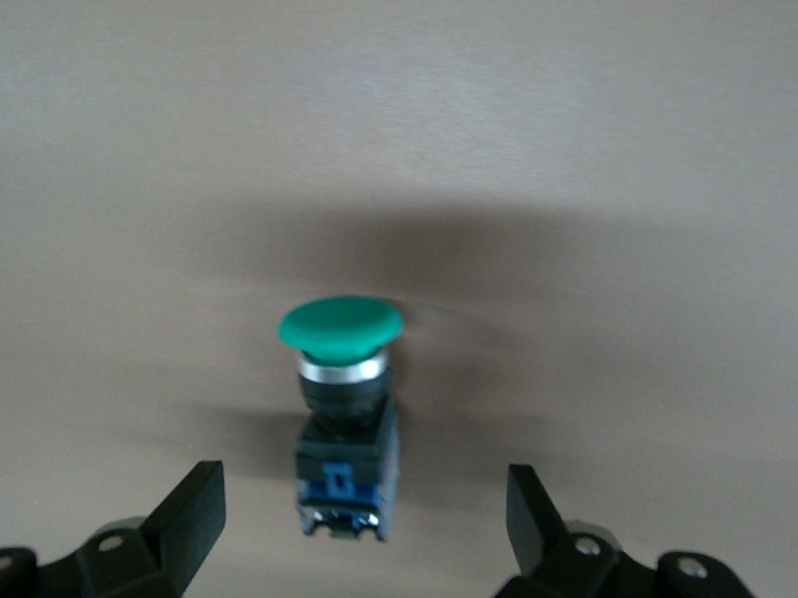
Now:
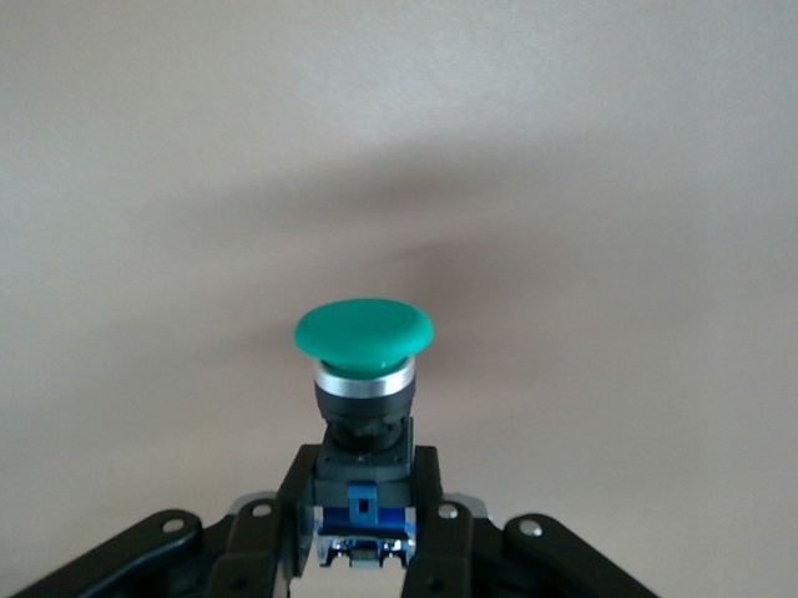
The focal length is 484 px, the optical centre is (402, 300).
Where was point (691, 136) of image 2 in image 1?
[562, 205]
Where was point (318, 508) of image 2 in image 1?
on the gripper
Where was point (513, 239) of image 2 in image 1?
[263, 258]
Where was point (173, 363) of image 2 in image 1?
out of view
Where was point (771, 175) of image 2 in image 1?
[661, 310]
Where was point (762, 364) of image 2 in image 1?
hidden
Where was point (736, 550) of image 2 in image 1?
out of view
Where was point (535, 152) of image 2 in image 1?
[327, 139]
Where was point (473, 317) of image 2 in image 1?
[181, 350]
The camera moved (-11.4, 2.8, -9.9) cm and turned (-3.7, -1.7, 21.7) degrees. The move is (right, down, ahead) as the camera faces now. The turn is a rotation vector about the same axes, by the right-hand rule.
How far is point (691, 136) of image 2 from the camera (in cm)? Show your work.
Same point in image 1: (562, 205)
Lens distortion: small
Corrected for the turn = (562, 205) rotated by (3.7, 1.7, -21.7) degrees = (527, 115)
Disparity in x = 527 - 691 = -164 px
Pixels from centre = 527 - 402 = 125 px
Depth = (focal length * move right - pixels from centre * move ahead) / disparity = (484 * (-11.4) - 125 * (-9.9)) / (-164) = (-5517.6 - (-1237.5)) / (-164) = -4280.1 / (-164) = 26.1 cm
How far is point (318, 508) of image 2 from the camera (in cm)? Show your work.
Same point in image 1: it moves with the camera, so can't triangulate
Estimated depth ≈ 14.3 cm
